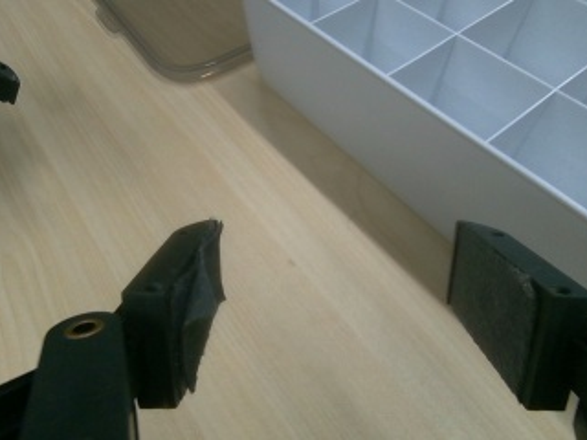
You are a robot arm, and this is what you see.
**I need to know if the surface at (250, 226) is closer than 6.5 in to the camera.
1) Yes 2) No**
2

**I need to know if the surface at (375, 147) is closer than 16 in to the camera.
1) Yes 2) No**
1

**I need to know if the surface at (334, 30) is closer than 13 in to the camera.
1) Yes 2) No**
1

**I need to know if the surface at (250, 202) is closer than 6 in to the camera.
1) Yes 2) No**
2

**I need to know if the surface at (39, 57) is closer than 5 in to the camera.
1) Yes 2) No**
2

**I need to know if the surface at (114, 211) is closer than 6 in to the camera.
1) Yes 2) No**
2

